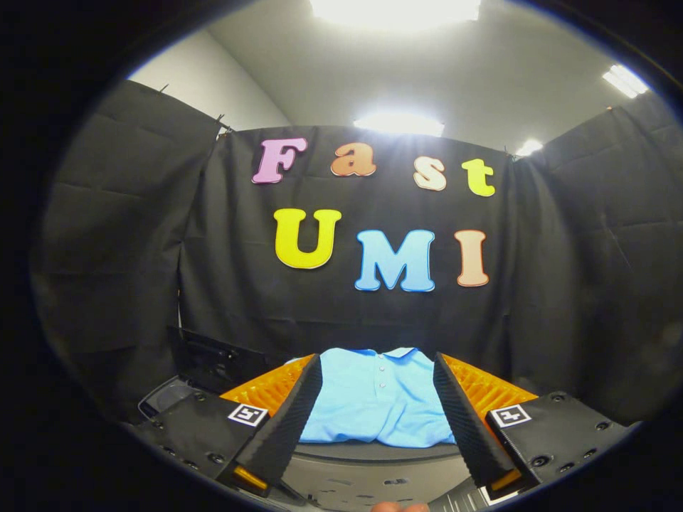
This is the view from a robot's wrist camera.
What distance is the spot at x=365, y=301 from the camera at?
about 1005 millimeters

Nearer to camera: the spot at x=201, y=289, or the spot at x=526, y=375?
the spot at x=526, y=375

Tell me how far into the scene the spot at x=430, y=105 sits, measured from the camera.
about 1741 millimeters

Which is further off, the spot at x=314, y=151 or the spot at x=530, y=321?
the spot at x=314, y=151

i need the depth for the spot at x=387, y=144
about 1090 millimeters

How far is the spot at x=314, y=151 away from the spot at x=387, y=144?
about 388 millimeters

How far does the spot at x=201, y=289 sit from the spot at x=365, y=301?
about 784 millimeters

